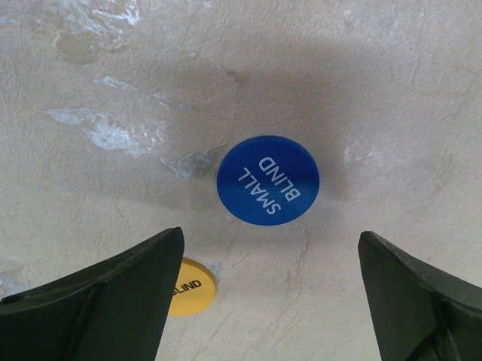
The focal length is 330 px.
Q1. To pick up the blue disc, how wide is it across? Reply in plain English.
A1. 4.8 centimetres, roughly.

Q2. Estimate the camera's range to the blue disc. Reply in plain English.
A2. About 15.4 centimetres.

